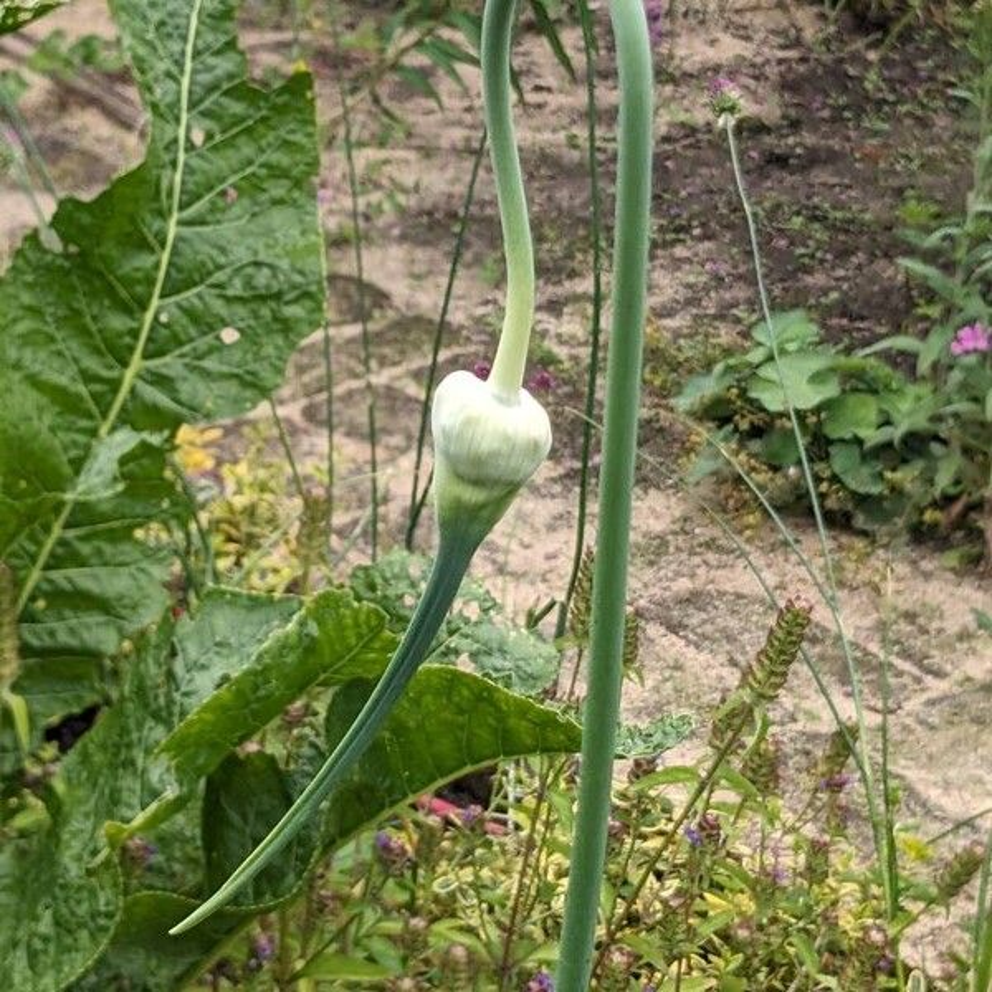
In the actual world, the thin plant stalk at 824,539 is how far from the curved green stem at 364,721 (cm)? Answer in a sentence.
The distance separating the thin plant stalk at 824,539 and the curved green stem at 364,721 is roughly 49 centimeters.
Distance between the white-green bulb sheath at 467,516 and the point at 693,548 please
Report lengths in cm. Answer in a sentence.
The actual distance between the white-green bulb sheath at 467,516 and the point at 693,548 is close to 100 centimeters.
the depth at the white-green bulb sheath at 467,516 (cm)? Answer in a sentence.
The white-green bulb sheath at 467,516 is at a depth of 68 centimeters.
What's the additional depth of the point at 693,548 compared with the point at 589,839 (cm)? Answer in a sentence.
The point at 693,548 is farther from the camera than the point at 589,839 by 97 centimeters.
